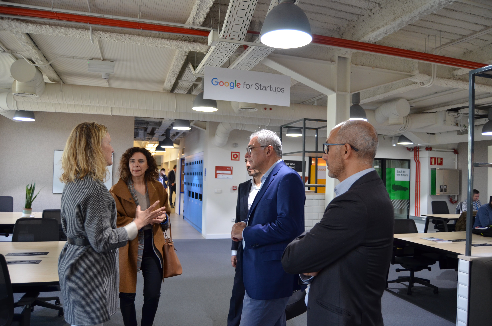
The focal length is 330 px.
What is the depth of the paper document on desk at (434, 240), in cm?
408.6
